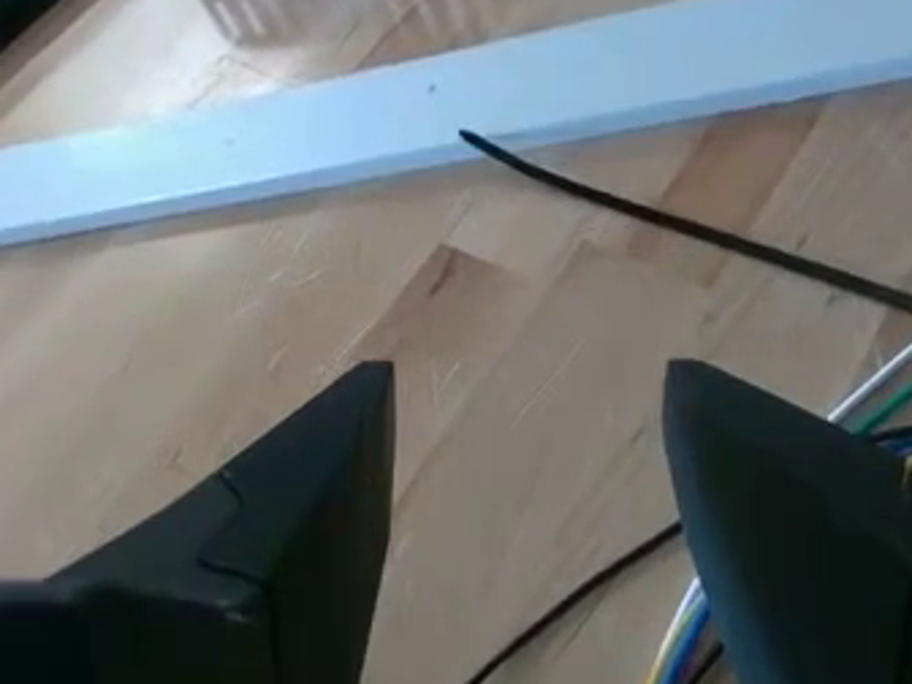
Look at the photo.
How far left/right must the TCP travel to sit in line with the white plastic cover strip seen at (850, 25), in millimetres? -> Maybe 122 millimetres to the right.
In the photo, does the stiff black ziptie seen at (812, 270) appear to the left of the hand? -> No.
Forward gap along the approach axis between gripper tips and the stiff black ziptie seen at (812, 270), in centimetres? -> 13.3 centimetres ahead.
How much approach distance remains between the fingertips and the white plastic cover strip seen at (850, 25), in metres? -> 0.198 metres in the pointing direction.
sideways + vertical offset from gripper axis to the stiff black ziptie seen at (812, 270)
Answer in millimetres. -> You'd move 93 millimetres to the right and 34 millimetres down.
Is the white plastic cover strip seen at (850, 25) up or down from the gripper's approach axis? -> Shift up.
